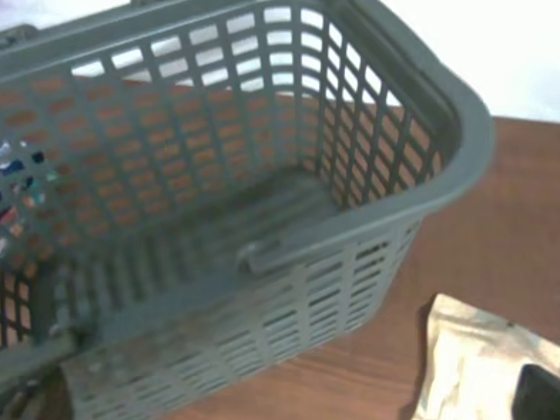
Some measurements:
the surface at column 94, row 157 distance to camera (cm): 48.8
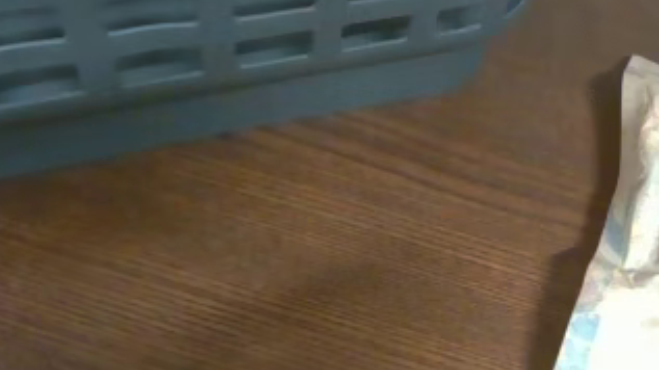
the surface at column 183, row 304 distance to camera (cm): 23.2
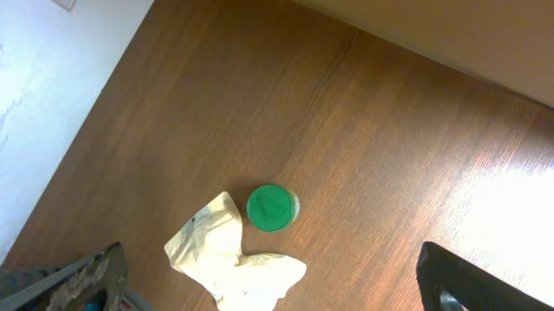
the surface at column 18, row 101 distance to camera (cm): 46.4
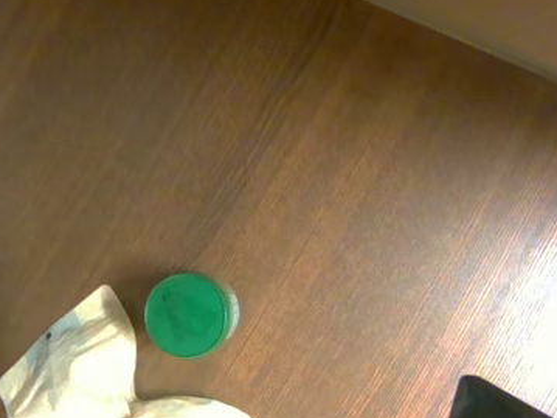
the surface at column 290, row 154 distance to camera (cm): 48.7
